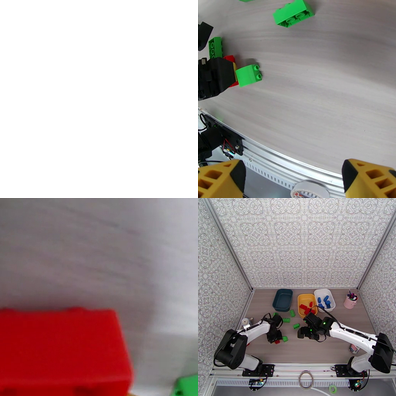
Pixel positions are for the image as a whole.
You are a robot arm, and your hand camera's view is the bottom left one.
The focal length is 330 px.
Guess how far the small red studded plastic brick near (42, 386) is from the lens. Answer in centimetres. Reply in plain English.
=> The estimated depth of the small red studded plastic brick near (42, 386) from the camera is 5.3 cm.
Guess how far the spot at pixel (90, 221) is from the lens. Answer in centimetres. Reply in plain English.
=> The estimated depth of the spot at pixel (90, 221) from the camera is 6.2 cm.
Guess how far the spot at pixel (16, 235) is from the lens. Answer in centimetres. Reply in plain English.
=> The estimated depth of the spot at pixel (16, 235) from the camera is 6.0 cm.
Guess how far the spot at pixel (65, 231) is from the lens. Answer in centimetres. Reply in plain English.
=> The estimated depth of the spot at pixel (65, 231) from the camera is 6.2 cm.
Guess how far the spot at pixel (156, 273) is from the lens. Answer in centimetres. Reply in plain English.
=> The estimated depth of the spot at pixel (156, 273) from the camera is 7.3 cm.
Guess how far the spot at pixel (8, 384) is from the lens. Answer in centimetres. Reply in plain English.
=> The estimated depth of the spot at pixel (8, 384) from the camera is 5.2 cm.
